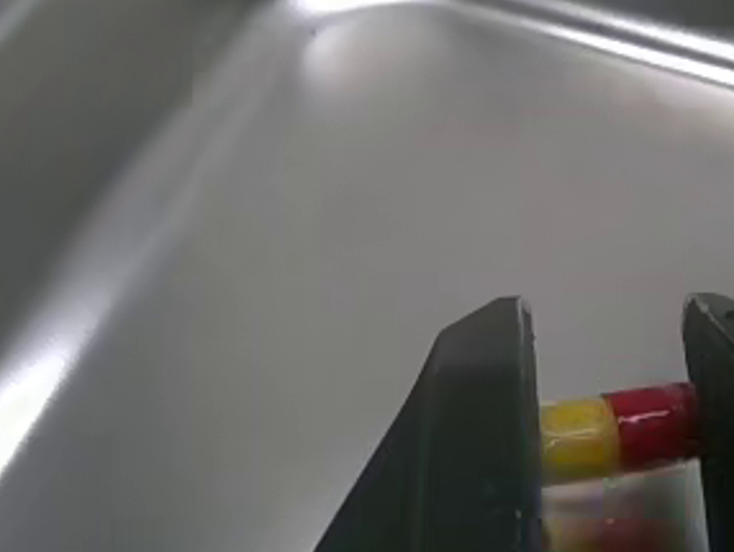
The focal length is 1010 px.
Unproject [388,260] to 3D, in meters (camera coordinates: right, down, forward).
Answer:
(0.003, -0.002, 0.130)

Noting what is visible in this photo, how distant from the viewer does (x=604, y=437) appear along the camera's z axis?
0.308 feet

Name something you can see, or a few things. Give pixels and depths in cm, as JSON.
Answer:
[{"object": "red-yellow capsule", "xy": [619, 432], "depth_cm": 9.4}]

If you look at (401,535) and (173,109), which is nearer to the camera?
(401,535)

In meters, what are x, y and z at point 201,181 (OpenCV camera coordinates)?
(-0.022, -0.013, 0.140)

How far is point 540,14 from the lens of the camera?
6.21 inches

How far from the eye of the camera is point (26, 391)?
11.9 centimetres

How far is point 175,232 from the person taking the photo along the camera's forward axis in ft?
0.441

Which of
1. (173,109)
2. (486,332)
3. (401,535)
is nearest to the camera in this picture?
(401,535)

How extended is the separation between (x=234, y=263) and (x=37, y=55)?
3.4 cm

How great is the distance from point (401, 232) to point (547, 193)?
0.021 m

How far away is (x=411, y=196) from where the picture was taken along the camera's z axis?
0.137 m

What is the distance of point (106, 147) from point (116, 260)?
0.015 metres

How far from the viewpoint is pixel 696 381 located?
93 millimetres

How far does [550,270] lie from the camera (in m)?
0.128

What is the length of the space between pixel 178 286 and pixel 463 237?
3.6 centimetres

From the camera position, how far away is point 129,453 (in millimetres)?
115

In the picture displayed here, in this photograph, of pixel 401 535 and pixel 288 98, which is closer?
pixel 401 535
